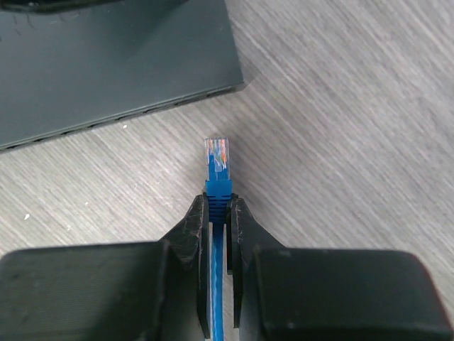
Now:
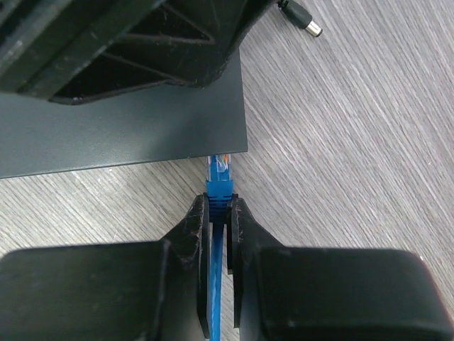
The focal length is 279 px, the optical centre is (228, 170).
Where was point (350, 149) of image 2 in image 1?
[384, 79]
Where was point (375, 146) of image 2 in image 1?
[419, 72]
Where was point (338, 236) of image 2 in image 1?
[376, 183]
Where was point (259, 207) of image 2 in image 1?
[278, 154]
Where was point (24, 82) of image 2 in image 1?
moved
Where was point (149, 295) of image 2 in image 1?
on the gripper
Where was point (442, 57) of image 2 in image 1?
out of view
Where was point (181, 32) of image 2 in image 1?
moved
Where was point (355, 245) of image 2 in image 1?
[401, 194]
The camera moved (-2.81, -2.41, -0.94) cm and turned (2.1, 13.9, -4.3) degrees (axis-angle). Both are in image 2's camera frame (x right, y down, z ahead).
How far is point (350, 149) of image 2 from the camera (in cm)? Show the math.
Same point in image 1: (384, 79)
Lens distortion: small
Without the rotation = (384, 79) rotated by (-2.1, -13.9, 4.3) degrees = (309, 107)
Shift in y = 107 - 149 = -42 px
Pixels from centre = 107 - 170 = -63 px
Depth = (focal length * move down - pixels from centre * move ahead) / shift = (279 * (-2.41) - (-63) * (-0.94)) / (-42) = (-672.39 - 59.22) / (-42) = -731.61 / (-42) = 17.4 cm
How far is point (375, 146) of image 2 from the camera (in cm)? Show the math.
Same point in image 1: (419, 72)
Lens distortion: small
Without the rotation = (419, 72) rotated by (-2.1, -13.9, 4.3) degrees = (336, 105)
Shift in y = 105 - 146 = -41 px
Pixels from centre = 105 - 170 = -65 px
Depth = (focal length * move down - pixels from centre * move ahead) / shift = (279 * (-2.41) - (-65) * (-0.94)) / (-41) = (-672.39 - 61.1) / (-41) = -733.49 / (-41) = 17.9 cm
